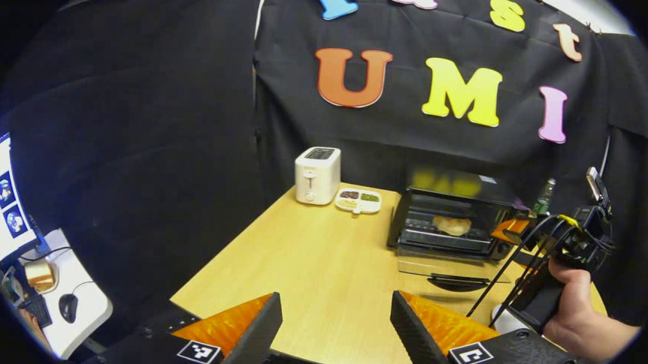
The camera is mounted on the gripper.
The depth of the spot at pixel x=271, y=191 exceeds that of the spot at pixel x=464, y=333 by 114.4 centimeters.
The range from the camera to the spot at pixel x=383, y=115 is 99.1 centimeters.
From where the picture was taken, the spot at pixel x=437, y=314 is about 9.8 centimeters away.
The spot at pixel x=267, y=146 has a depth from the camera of 114.2 centimeters.
